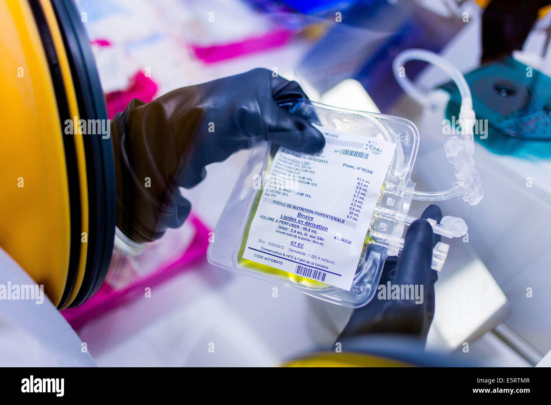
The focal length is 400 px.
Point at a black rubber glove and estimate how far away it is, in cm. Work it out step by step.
Position in the image: (196, 143)
Edges: (118, 190), (296, 84)
Size in the image = sqrt((296 - 118)**2 + (190 - 84)**2) = 207 px
True size ~ 15.9 cm
Depth = focal length * true size / size in the image = 400 * 15.9 / 207 = 30.7 cm
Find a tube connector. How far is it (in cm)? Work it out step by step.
Position in the image: (464, 170)
Edges: (451, 137), (477, 203)
Size in the image = sqrt((477 - 451)**2 + (203 - 137)**2) = 71 px
True size ~ 5.3 cm
Depth = focal length * true size / size in the image = 400 * 5.3 / 71 = 29.9 cm
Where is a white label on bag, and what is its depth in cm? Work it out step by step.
Position in the image: (319, 208)
Edges: (278, 268), (366, 137)
Size in the image = sqrt((366 - 278)**2 + (268 - 137)**2) = 158 px
True size ~ 10.4 cm
Depth = focal length * true size / size in the image = 400 * 10.4 / 158 = 26.3 cm
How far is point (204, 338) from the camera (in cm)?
32.2
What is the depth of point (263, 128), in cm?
29.8
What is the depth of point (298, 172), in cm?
27.3
